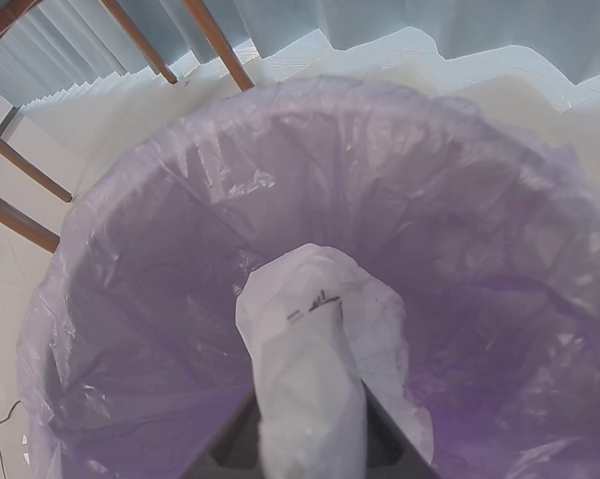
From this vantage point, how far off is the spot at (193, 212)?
5.2 inches
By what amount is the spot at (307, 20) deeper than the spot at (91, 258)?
13.6 inches
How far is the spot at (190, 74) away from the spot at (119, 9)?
10.1 inches
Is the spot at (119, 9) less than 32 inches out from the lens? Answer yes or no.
yes
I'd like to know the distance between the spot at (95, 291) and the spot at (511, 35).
24.7 inches
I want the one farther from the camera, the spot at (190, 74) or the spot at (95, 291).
the spot at (190, 74)
